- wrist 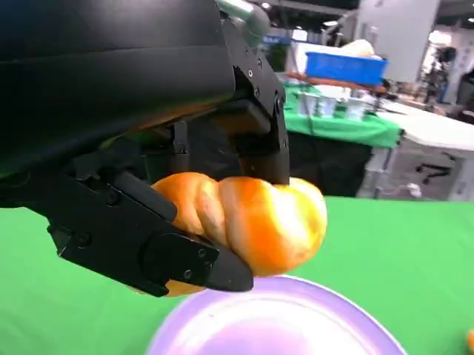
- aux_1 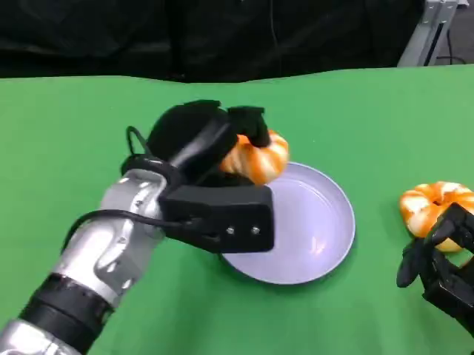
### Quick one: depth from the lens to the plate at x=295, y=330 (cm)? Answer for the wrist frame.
Close to 25.9 centimeters.

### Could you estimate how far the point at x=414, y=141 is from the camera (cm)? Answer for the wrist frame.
Looks like 93.2 centimeters.

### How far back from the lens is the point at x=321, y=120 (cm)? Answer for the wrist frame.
Close to 83.0 centimeters.

